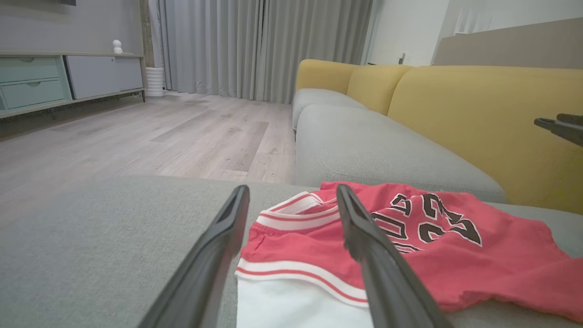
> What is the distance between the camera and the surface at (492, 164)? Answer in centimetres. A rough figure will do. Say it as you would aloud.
Seventy centimetres
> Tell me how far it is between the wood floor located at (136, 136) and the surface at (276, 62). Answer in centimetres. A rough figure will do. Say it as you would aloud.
Two hundred forty-four centimetres
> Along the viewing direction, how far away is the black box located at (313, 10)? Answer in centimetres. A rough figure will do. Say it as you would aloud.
Not in view
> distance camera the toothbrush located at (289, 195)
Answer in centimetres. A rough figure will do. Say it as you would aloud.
No toothbrush in this image
